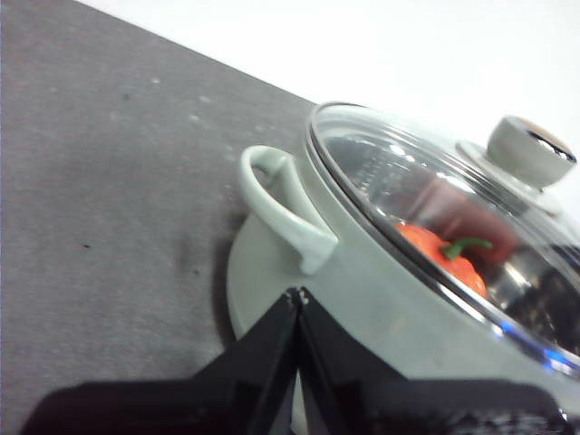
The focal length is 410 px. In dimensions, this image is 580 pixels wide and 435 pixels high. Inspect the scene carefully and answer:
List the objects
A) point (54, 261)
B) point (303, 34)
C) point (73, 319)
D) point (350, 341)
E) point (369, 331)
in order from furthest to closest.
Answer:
point (303, 34) → point (54, 261) → point (73, 319) → point (369, 331) → point (350, 341)

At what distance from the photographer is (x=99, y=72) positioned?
480 mm

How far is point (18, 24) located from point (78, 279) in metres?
0.398

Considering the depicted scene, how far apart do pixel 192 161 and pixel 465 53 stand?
0.680 meters

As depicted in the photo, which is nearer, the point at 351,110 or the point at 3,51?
the point at 351,110

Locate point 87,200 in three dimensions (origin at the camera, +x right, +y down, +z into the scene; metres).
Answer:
(-0.154, -0.013, 0.305)

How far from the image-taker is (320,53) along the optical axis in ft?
2.605

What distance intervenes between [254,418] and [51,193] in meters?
0.284

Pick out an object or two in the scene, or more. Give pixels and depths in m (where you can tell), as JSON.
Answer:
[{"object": "orange-red pumpkin", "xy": [444, 258]}, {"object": "steamer", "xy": [362, 300], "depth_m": 0.178}, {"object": "lid", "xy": [426, 200]}]

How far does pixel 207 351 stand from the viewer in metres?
0.253

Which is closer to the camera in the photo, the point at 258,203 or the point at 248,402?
the point at 248,402

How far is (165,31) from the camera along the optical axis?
2.321ft

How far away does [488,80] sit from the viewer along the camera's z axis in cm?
89.8

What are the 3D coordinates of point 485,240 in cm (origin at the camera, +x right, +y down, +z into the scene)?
(14.4, 1.7, 31.6)

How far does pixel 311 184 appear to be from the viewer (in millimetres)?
204

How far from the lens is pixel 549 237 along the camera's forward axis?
30.4cm

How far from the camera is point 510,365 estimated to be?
0.158 meters

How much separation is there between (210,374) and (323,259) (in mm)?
110
